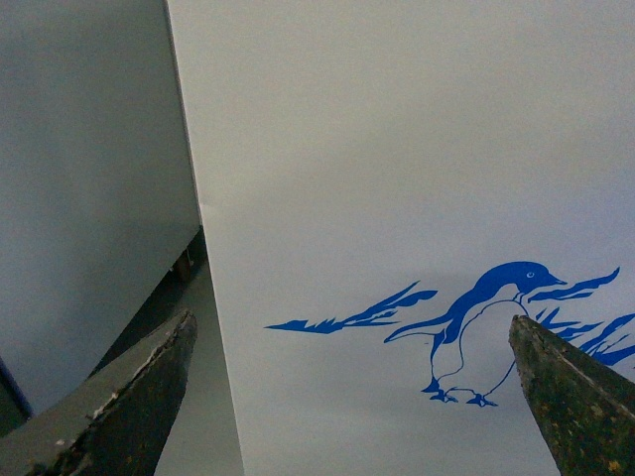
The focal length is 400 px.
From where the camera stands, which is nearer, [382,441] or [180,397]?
[180,397]

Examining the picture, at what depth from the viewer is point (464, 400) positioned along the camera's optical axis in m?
0.285

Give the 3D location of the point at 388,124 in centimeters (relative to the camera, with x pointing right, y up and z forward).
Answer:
(3.5, 5.8, 19.3)

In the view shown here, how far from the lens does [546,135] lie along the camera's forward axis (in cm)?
18.9

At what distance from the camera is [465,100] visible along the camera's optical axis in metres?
0.184

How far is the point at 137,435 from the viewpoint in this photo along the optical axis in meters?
0.075

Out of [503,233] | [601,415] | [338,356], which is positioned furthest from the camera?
[338,356]

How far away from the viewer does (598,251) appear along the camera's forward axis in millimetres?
217

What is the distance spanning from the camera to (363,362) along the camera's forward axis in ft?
0.913

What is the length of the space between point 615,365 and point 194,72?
306 millimetres

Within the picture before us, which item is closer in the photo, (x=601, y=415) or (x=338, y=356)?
(x=601, y=415)

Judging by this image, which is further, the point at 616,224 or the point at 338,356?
the point at 338,356

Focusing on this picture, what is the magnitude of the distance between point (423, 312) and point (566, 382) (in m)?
0.171

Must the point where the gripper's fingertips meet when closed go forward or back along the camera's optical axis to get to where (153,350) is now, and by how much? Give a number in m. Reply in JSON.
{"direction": "back", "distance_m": 0.021}

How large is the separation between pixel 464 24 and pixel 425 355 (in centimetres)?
19.7

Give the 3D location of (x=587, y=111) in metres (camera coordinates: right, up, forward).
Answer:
(0.125, 0.061, 0.182)

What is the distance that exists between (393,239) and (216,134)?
11.2 centimetres

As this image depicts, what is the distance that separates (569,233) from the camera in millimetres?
213

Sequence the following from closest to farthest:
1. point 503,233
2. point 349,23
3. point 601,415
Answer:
point 601,415, point 349,23, point 503,233

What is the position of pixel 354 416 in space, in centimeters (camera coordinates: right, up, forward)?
(3.0, -13.7, 31.2)

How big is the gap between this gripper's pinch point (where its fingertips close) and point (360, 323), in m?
0.163

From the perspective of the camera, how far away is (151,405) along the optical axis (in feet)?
0.259

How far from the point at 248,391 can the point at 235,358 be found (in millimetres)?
37

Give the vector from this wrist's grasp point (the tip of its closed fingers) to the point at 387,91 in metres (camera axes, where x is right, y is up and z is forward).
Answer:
(0.024, 0.093, 0.084)

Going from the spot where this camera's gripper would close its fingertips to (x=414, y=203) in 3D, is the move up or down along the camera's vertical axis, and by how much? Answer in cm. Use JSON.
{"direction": "up", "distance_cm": 4.3}

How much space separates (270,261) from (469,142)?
0.427ft

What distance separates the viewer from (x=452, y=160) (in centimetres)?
19.9
